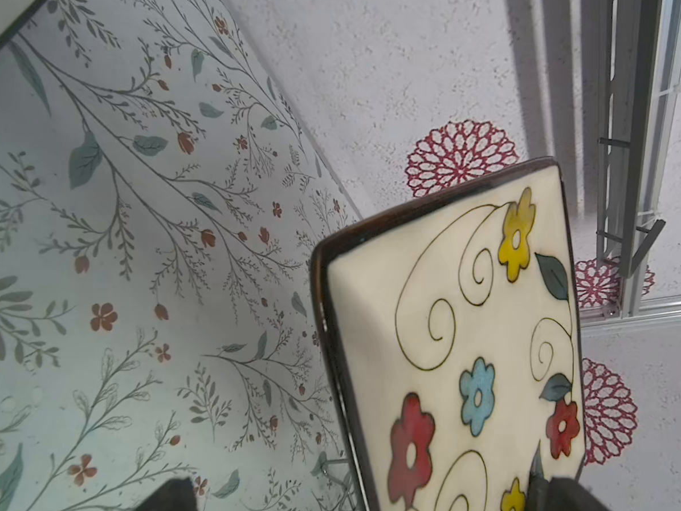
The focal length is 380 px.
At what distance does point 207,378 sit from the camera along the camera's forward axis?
0.982 ft

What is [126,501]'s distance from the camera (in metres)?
0.230

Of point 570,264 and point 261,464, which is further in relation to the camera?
point 261,464

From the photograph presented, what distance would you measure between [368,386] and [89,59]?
0.282 meters

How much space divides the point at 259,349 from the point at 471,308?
23.3 cm

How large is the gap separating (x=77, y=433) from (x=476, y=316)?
222mm

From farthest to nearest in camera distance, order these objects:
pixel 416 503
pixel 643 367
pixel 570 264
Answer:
pixel 643 367, pixel 570 264, pixel 416 503

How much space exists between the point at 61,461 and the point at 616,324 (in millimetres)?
940

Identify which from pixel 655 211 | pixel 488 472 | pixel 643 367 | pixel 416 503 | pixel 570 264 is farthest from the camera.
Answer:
pixel 643 367

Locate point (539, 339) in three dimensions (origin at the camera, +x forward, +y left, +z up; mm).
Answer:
(223, -122, -48)

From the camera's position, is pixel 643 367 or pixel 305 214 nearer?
pixel 305 214

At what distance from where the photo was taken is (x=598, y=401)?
72.6cm

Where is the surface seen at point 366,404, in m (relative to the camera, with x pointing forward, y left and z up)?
(0.120, -0.009, -0.045)

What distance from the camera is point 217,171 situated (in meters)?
0.358

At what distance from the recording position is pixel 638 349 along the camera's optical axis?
0.741 m

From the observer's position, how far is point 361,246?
11.9cm

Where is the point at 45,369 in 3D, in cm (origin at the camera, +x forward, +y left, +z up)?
(21.3, 15.5, -5.7)

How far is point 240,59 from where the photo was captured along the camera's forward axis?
42.4 cm

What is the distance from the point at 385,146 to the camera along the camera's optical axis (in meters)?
0.582

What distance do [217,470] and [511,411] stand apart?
0.218 metres

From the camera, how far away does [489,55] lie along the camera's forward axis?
1.520 ft

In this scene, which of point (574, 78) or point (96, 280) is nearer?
point (96, 280)

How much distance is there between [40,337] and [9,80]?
13.5 cm
